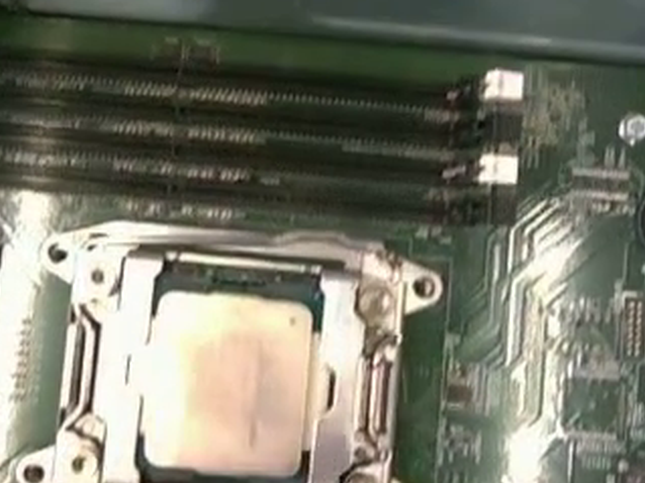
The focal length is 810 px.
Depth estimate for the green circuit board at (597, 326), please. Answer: approx. 0.214 m
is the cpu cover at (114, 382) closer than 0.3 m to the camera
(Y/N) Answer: Y
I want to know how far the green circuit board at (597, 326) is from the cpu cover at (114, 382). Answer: approx. 0.123 m
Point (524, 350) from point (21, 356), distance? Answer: approx. 0.128 m
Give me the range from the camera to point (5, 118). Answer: approx. 0.199 m
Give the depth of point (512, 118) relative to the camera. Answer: approx. 0.198 m
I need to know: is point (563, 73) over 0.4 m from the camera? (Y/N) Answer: N
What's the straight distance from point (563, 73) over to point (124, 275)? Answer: approx. 0.125 m
